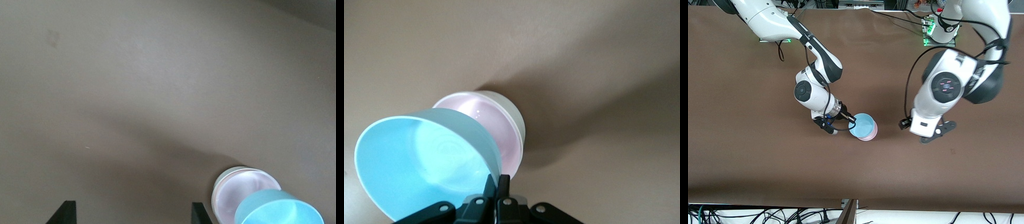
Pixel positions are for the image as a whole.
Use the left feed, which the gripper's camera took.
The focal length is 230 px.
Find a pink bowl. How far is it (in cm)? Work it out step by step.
Location: (244, 189)
Edge pixels: (215, 215), (262, 170)
Apparent size = √((262 − 215)² + (215 − 170)²) = 65 px
True size ≈ 11.7 cm
Depth = focal length × true size ÷ apparent size = 230 × 11.7 ÷ 65 = 41.4 cm
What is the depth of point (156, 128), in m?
0.44
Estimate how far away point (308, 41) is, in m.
0.40
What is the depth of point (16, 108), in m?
0.46
